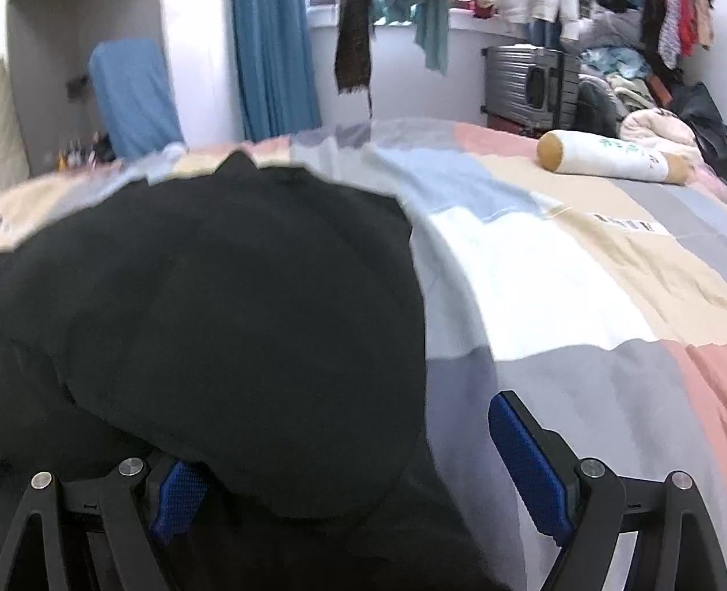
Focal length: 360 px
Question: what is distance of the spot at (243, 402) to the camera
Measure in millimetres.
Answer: about 102 millimetres

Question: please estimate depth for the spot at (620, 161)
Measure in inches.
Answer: about 18 inches

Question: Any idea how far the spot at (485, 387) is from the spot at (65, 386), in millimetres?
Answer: about 195 millimetres

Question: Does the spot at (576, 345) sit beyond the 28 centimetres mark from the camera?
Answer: no

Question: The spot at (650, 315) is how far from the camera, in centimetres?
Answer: about 22 centimetres

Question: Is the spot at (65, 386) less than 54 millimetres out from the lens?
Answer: no

